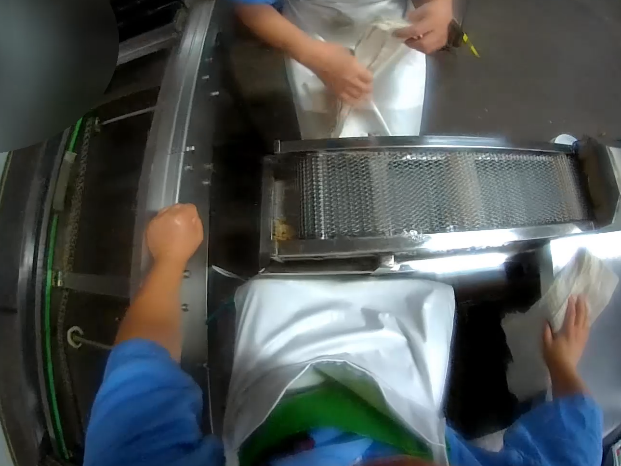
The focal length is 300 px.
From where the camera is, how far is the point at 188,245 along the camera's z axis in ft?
1.380

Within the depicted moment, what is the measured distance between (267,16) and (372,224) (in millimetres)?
460

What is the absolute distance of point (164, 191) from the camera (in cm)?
46.6

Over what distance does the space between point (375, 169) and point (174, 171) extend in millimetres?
360

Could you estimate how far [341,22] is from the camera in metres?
0.530

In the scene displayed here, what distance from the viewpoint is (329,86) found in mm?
522

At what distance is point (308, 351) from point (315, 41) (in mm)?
572

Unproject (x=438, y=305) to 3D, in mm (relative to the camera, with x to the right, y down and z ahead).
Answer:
(272, 154, 570)

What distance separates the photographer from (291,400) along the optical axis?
1.018 ft

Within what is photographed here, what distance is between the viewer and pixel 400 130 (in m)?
0.656

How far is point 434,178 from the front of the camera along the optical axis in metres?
0.491

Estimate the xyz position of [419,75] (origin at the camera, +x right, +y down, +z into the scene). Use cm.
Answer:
(28.2, -38.3, 62.3)

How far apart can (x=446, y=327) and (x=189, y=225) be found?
1.742ft

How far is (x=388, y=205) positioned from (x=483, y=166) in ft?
0.705

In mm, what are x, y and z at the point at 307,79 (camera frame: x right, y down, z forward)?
(-1, -355, 624)

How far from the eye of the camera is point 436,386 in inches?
17.83

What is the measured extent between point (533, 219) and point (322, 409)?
1.631 feet

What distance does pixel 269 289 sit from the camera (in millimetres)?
620
